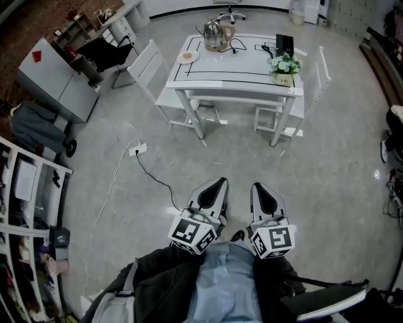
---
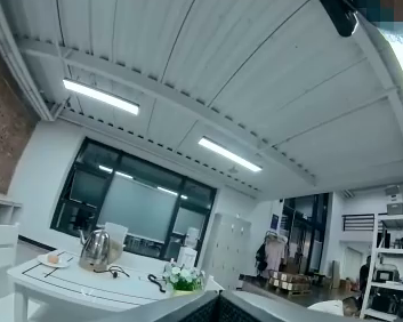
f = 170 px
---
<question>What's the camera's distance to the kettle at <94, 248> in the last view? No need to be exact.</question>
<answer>0.7 m</answer>
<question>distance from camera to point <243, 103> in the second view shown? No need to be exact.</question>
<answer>2.3 m</answer>
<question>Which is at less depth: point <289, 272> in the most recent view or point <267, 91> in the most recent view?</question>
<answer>Point <267, 91> in the most recent view</answer>
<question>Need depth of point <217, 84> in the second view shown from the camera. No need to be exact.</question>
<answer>2.2 m</answer>
